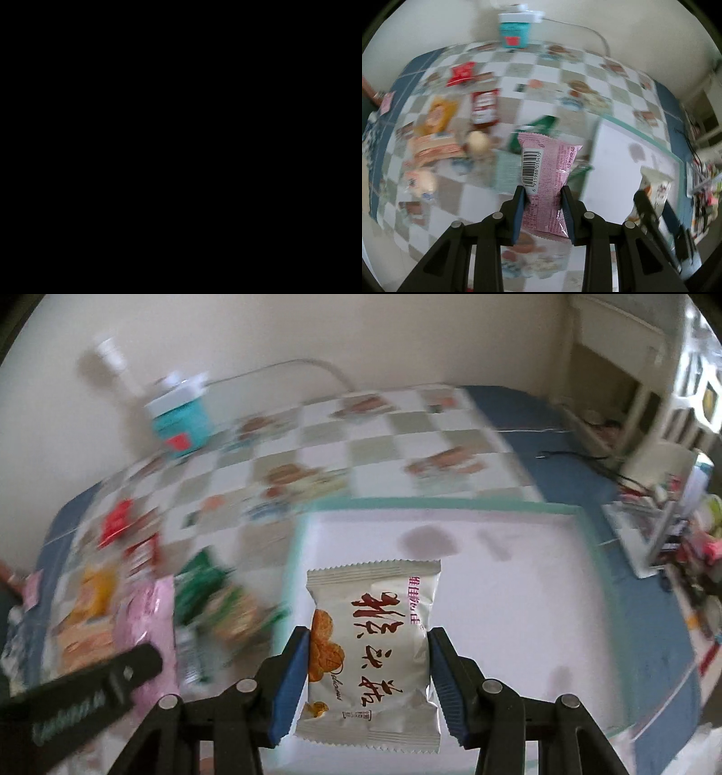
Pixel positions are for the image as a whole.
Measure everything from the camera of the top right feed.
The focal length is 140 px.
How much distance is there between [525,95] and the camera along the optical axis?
263 millimetres

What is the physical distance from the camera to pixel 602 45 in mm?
314

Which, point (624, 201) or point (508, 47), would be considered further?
point (508, 47)

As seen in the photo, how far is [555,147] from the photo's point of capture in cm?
12.0

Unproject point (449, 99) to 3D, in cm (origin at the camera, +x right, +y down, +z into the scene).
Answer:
(-21.5, -12.9, 25.2)

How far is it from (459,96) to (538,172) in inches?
10.90

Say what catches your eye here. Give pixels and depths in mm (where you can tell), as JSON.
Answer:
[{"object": "tray", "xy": [620, 157], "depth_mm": 237}, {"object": "pink snack packet", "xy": [546, 177], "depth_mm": 113}, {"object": "yellow packet", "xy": [437, 116], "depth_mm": 196}, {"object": "orange bread bag", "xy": [434, 147], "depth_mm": 168}, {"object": "green packet", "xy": [539, 125], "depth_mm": 200}, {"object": "teal box", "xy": [515, 33]}]

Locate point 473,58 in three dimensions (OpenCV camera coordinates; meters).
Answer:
(-0.203, -0.289, 0.301)

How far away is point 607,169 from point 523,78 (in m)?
0.260

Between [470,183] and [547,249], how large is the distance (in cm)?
16.7

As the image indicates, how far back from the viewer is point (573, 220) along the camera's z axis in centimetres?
7.3

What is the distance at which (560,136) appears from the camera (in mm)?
242

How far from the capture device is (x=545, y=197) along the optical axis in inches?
4.35

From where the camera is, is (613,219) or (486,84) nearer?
(613,219)

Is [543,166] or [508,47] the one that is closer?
[543,166]

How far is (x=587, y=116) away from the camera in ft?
0.850

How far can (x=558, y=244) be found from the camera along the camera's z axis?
18.8 centimetres

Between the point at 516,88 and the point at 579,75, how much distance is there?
0.529 feet
